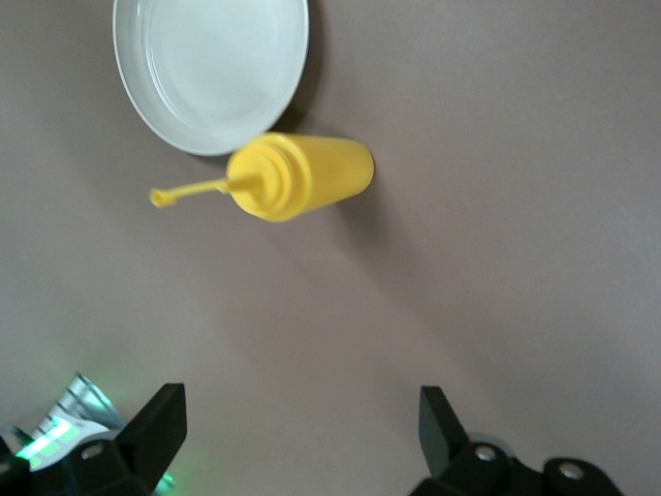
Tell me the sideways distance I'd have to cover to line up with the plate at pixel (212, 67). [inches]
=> 3.8 inches left
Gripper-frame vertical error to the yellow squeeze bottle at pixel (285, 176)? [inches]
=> 3.6 inches up
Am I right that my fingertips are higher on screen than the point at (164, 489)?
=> yes
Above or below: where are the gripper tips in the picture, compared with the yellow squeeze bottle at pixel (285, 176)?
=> below
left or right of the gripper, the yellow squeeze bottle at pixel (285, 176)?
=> left
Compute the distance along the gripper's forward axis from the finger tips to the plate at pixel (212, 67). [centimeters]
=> 22.5 centimeters
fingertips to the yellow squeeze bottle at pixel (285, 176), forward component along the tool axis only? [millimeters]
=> 50 millimeters
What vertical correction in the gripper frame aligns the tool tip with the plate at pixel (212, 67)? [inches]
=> 7.9 inches up
